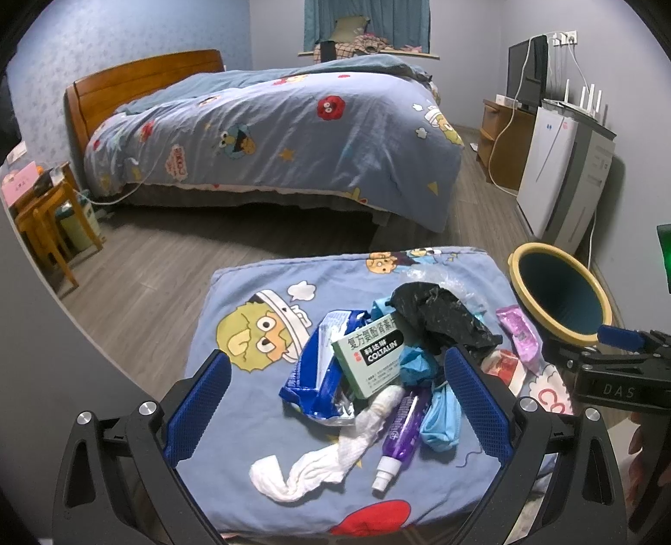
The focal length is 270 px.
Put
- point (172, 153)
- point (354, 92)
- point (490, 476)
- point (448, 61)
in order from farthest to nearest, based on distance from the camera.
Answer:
point (448, 61)
point (172, 153)
point (354, 92)
point (490, 476)

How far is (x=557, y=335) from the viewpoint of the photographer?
0.971 ft

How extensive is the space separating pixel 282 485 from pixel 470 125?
3.375m

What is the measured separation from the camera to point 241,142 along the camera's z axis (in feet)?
2.374

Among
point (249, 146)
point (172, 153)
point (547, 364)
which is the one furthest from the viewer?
point (172, 153)

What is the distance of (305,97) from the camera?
0.615m

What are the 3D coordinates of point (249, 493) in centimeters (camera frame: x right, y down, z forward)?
(-9.1, 23.1, 19.6)

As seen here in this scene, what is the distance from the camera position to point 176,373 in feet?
1.764

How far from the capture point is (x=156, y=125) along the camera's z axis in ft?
2.620

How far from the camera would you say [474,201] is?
3.736ft

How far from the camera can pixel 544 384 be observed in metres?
0.261

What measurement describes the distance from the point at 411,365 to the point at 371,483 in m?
0.137

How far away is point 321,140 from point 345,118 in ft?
0.287

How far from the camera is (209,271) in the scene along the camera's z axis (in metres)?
0.806

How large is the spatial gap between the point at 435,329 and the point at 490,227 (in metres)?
0.922

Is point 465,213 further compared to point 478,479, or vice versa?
point 465,213

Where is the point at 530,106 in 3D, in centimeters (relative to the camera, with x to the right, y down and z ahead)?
(108.1, -93.7, 95.9)

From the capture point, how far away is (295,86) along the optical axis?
64.1 cm

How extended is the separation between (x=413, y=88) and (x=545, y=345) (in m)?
0.732

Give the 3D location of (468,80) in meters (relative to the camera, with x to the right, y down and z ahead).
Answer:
(1.456, -2.129, 2.089)

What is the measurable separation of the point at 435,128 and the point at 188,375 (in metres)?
0.705

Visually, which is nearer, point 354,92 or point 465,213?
point 354,92

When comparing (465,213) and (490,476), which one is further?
(465,213)
